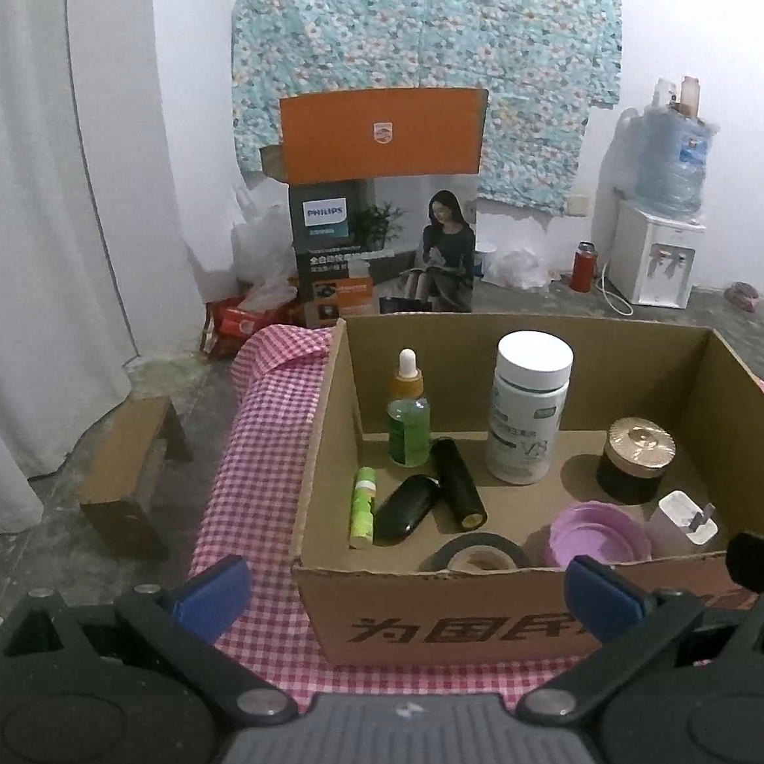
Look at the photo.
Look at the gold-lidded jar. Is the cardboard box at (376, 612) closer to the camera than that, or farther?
closer
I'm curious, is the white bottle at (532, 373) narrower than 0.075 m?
yes
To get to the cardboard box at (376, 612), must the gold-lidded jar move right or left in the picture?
left
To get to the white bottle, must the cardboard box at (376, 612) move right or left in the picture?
right
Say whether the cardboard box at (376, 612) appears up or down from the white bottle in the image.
down
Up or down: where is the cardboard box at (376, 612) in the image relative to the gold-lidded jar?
down
